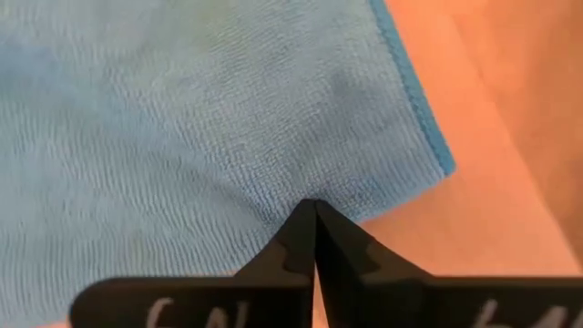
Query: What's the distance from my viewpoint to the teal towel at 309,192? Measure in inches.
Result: 4.1in.
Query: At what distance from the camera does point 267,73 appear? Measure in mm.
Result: 106mm.
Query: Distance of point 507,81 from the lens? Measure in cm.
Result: 10.1cm.
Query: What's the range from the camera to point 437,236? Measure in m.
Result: 0.106m.
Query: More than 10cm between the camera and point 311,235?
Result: Nope.
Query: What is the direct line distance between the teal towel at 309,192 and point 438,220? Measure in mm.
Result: 48mm.
